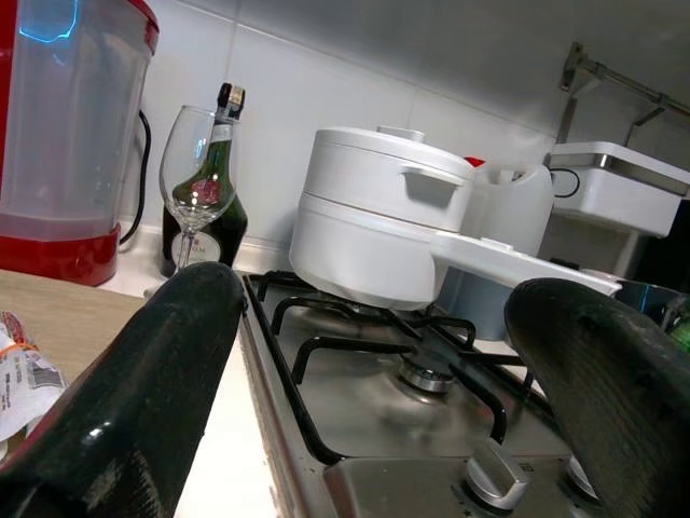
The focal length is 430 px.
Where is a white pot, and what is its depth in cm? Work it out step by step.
Location: (384, 173)
Edge pixels: (312, 151), (470, 191)
Size in pixels = √((470 - 312)² + (191 - 151)²) = 163 px
True size ≈ 17.8 cm
Distance = focal length · true size / size in pixels = 430 · 17.8 / 163 = 47.0 cm
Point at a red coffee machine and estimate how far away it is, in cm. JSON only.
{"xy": [76, 56], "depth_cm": 35.5}
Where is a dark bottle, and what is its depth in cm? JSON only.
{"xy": [217, 242], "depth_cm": 50.9}
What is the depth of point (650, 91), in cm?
84.8
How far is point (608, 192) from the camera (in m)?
0.714
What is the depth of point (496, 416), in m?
0.293
